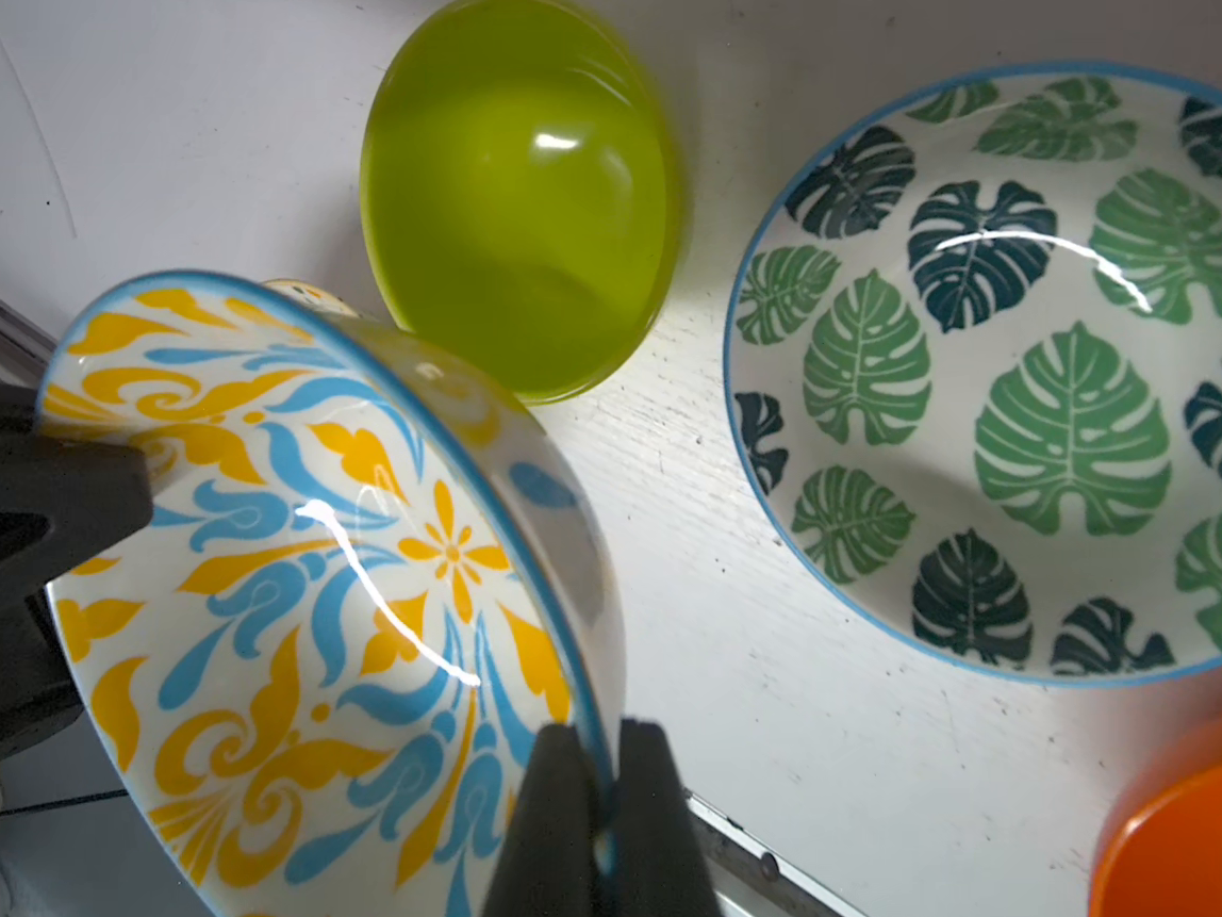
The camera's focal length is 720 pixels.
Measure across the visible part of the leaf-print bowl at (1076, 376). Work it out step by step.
Physical span: about 11.9 cm
Edge pixels: (1077, 63), (1077, 683)
Apparent span = 683 - 63 = 620 px
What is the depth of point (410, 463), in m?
0.154
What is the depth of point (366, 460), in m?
0.155
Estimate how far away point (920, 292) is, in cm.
18.9
